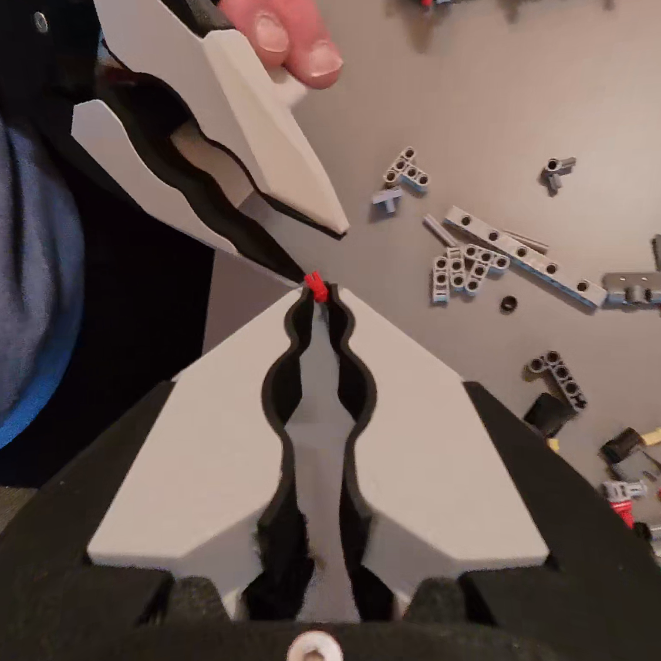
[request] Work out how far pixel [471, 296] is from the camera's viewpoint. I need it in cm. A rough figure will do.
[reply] 25 cm.
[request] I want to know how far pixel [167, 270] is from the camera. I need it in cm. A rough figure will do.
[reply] 42 cm.
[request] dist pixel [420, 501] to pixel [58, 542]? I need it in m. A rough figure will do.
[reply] 0.05 m.
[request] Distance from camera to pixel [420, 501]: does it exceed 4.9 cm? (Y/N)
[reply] Y.
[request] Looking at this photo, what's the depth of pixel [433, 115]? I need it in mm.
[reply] 270 mm.
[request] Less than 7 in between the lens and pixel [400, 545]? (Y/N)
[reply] Y.
